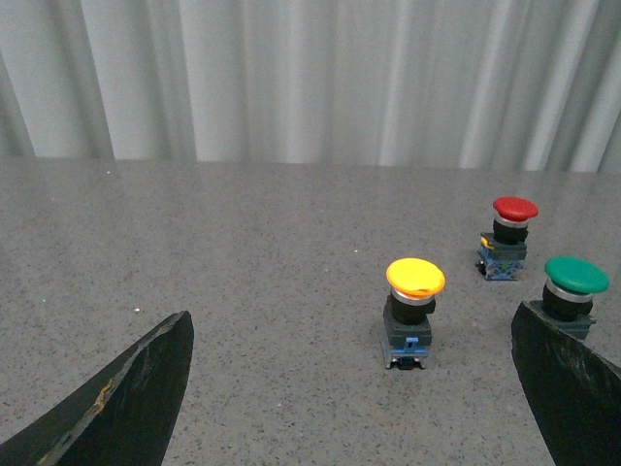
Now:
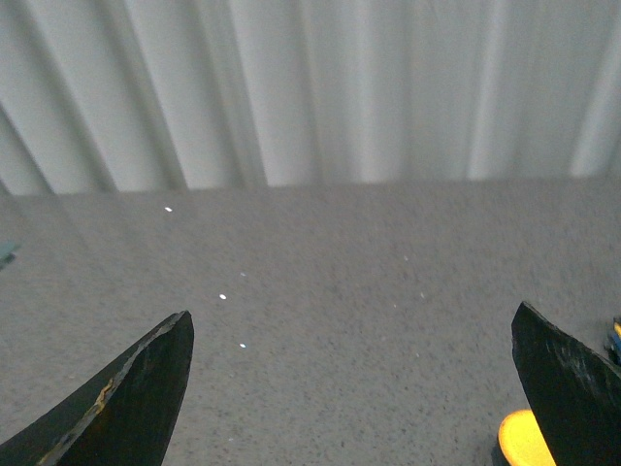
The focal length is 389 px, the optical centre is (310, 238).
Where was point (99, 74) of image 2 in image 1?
[31, 29]
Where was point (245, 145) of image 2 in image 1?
[178, 120]
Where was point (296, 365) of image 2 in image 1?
[216, 281]
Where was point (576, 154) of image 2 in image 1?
[464, 151]
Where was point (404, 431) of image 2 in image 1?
[312, 321]
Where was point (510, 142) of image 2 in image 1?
[413, 135]
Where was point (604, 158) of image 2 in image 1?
[484, 156]
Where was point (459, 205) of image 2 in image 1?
[370, 183]
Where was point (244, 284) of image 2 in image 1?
[168, 228]
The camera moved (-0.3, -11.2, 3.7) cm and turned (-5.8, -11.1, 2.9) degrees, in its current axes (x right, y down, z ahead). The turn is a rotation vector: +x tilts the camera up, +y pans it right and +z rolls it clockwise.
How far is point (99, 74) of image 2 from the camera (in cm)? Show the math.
Same point in image 1: (31, 29)
Lens distortion: small
Corrected for the turn = (31, 29) rotated by (5.8, 11.1, -2.9) degrees = (111, 15)
Disparity in y = 15 - 74 = -59 px
Pixels from centre = 15 - 238 = -223 px
Depth = (focal length * move down - pixels from centre * move ahead) / disparity = (389 * (-11.2) - (-223) * 3.7) / (-59) = (-4356.8 - (-825.1)) / (-59) = -3531.7 / (-59) = 59.9 cm
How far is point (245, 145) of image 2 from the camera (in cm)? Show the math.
Same point in image 1: (178, 120)
Lens distortion: small
Corrected for the turn = (178, 120) rotated by (5.8, 11.1, -2.9) degrees = (248, 87)
Disparity in y = 87 - 145 = -58 px
Pixels from centre = 87 - 238 = -151 px
Depth = (focal length * move down - pixels from centre * move ahead) / disparity = (389 * (-11.2) - (-151) * 3.7) / (-58) = (-4356.8 - (-558.7)) / (-58) = -3798.1 / (-58) = 65.5 cm
